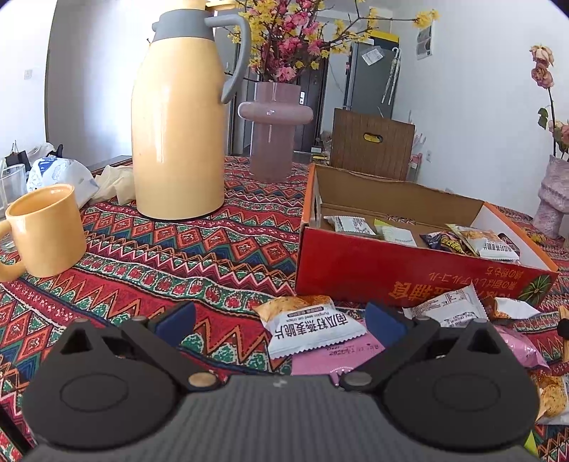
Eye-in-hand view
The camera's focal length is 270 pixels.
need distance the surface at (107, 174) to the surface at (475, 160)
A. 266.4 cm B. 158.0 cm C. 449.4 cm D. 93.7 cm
B
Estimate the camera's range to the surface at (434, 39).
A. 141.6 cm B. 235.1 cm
A
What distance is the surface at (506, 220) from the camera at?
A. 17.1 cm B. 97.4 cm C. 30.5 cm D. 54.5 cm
C
